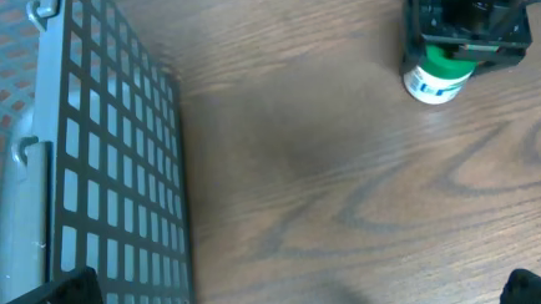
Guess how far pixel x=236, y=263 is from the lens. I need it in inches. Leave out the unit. 17.9
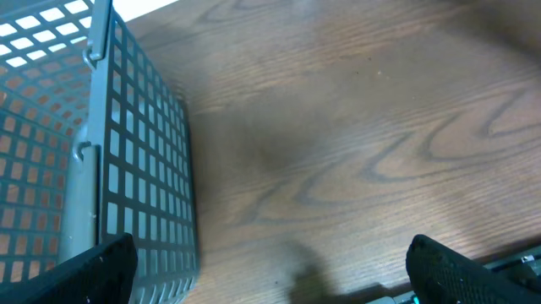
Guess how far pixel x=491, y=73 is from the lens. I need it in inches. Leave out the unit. 18.2
